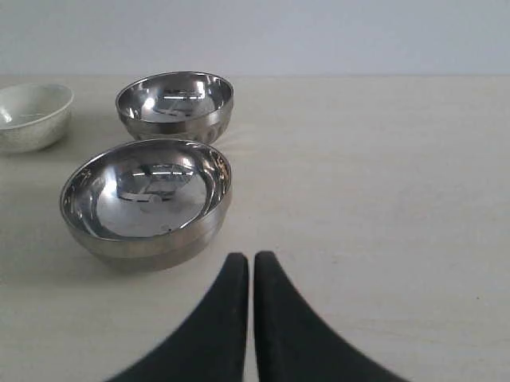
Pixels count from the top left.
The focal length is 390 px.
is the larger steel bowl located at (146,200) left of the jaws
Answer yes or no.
yes
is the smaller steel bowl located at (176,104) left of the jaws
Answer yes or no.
yes
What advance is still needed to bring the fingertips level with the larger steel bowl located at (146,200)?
25.4 cm
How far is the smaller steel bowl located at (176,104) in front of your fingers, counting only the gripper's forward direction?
39.2 cm
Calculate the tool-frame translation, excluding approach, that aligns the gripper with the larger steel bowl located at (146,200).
left by 10.3 cm; down by 8.8 cm
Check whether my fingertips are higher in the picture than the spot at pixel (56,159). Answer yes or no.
no
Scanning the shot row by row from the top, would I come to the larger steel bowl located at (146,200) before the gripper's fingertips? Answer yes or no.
yes
